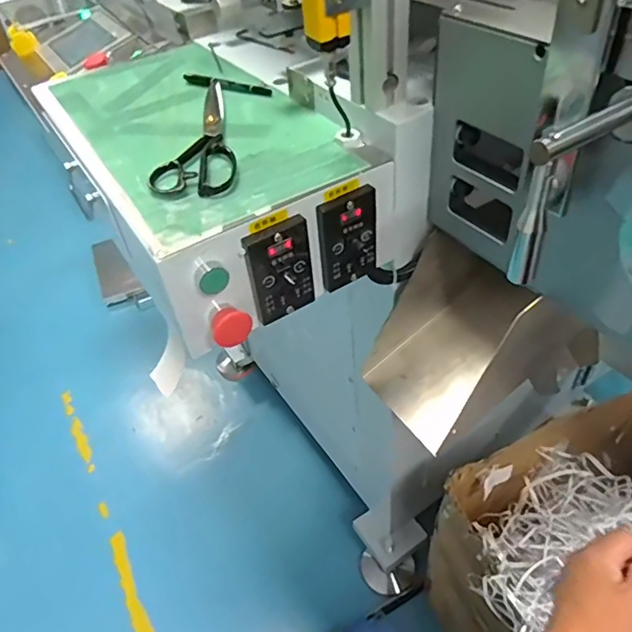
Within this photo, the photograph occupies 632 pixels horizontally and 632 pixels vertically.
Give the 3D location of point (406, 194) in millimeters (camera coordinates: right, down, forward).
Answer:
(95, -128, 568)

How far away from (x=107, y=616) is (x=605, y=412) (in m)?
1.120

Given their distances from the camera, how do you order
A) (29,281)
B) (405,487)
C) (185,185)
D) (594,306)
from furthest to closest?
(29,281) → (405,487) → (185,185) → (594,306)

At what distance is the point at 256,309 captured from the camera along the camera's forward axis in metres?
0.523

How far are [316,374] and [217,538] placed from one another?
1.945 feet

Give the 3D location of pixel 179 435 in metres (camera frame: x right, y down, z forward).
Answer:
(-0.386, 0.337, 1.510)

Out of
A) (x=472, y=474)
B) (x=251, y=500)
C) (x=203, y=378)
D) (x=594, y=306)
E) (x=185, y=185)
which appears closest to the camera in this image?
(x=594, y=306)

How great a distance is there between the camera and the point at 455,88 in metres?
0.483

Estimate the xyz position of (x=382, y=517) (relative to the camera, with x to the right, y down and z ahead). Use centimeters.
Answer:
(13.8, 41.7, 111.6)

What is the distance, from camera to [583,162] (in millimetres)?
395

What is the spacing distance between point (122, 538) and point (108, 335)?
2.304 ft

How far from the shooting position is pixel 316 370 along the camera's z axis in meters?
1.027

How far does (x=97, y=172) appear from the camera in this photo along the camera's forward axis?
567 millimetres

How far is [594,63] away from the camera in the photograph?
1.129 feet

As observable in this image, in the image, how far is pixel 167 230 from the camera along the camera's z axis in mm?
466

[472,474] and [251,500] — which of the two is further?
[251,500]

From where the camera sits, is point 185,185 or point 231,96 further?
point 231,96

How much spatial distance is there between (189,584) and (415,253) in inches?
40.89

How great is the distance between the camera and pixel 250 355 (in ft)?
5.053

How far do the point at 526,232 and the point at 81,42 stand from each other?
93.8cm

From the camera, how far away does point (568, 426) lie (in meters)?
0.973

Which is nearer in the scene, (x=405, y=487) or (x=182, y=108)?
(x=182, y=108)

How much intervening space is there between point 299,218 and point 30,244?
2.090m
